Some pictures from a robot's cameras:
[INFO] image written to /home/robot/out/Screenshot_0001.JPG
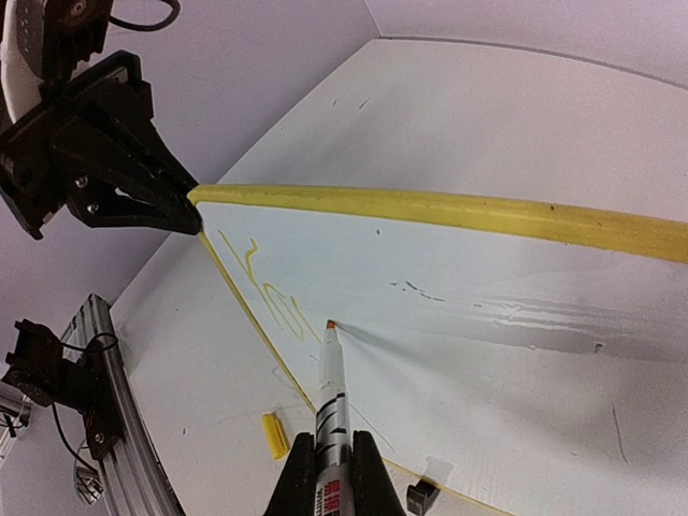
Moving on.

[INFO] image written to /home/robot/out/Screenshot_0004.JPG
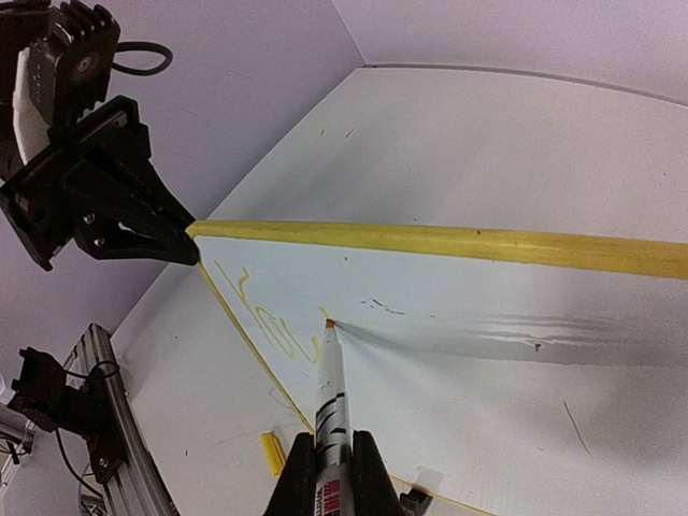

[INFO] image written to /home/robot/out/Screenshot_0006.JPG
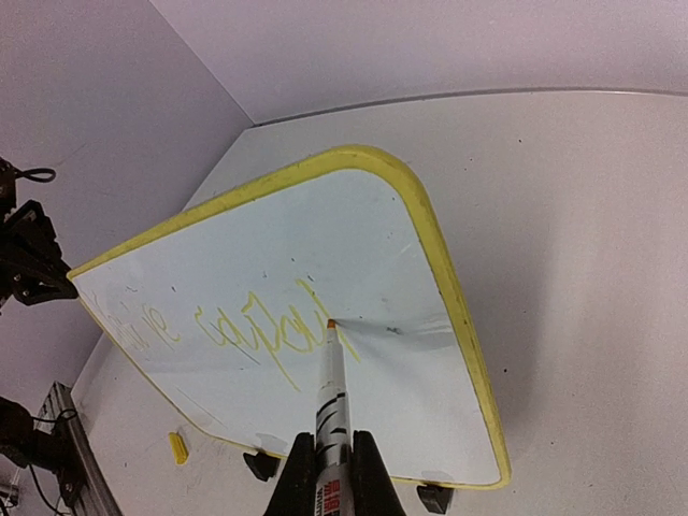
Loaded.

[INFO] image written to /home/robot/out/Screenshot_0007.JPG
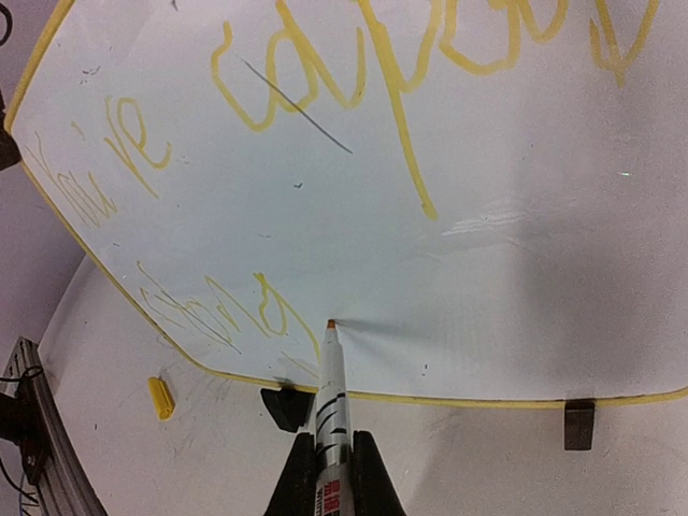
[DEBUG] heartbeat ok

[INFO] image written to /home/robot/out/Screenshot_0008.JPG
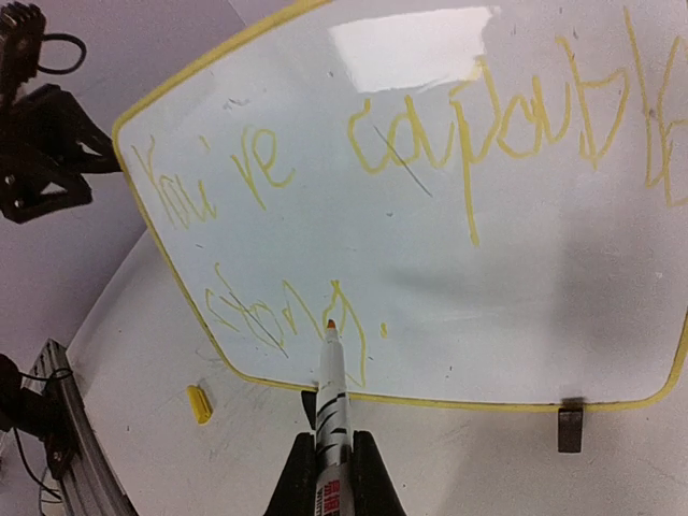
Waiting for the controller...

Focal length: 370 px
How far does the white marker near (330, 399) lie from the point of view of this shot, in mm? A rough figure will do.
103

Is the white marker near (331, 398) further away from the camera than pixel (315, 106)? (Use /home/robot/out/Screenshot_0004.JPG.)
nope

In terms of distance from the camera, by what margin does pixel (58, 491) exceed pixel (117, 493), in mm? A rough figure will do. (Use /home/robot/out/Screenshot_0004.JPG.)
54

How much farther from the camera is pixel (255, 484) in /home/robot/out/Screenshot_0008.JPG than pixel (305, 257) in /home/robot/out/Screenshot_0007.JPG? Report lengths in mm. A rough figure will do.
115

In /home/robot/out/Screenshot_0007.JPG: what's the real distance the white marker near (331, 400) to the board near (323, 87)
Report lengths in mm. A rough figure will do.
84

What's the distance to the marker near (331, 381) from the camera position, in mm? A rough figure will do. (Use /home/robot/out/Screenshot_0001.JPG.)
110

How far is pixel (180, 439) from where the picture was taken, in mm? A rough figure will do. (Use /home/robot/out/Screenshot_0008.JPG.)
299

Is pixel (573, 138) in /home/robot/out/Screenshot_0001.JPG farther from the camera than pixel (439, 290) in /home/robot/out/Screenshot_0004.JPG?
yep

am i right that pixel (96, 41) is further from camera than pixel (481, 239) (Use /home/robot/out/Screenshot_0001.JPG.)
yep

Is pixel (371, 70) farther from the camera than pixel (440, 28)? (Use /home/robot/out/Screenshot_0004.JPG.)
yep

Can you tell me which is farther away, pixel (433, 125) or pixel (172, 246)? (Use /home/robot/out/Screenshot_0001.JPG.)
pixel (172, 246)

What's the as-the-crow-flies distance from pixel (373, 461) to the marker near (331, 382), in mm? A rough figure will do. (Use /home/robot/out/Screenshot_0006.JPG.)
34

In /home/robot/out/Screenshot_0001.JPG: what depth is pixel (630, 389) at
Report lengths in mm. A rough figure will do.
69

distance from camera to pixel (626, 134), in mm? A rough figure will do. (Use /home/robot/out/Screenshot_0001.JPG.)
286

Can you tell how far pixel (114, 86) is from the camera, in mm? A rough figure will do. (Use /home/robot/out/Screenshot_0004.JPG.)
455

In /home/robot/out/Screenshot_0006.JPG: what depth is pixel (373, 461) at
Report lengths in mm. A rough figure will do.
79

